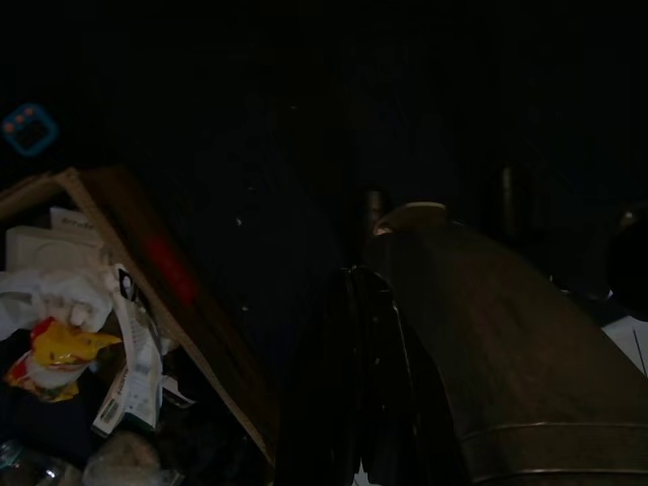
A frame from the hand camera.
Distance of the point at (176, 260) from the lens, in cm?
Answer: 60.1 centimeters from the camera.
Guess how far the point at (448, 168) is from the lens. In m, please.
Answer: It's 0.647 meters away.
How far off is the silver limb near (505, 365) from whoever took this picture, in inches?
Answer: 4.8 inches.
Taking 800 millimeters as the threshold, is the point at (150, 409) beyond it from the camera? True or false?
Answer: false
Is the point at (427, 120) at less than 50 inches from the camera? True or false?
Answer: true
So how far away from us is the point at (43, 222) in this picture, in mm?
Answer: Close to 457 millimeters.
